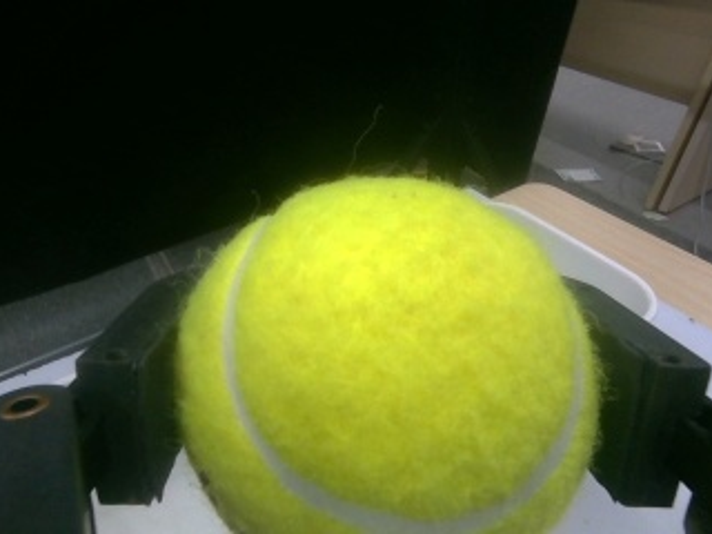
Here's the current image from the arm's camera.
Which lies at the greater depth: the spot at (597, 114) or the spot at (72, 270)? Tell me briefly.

Looks like the spot at (597, 114).

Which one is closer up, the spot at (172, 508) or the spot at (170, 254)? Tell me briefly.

It looks like the spot at (172, 508) is nearer.

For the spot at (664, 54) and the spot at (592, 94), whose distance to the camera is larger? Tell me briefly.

The spot at (592, 94).

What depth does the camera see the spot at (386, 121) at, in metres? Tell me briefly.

The camera is 1.29 meters from the spot at (386, 121).

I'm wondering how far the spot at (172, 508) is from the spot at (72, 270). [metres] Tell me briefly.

About 1.00 meters.

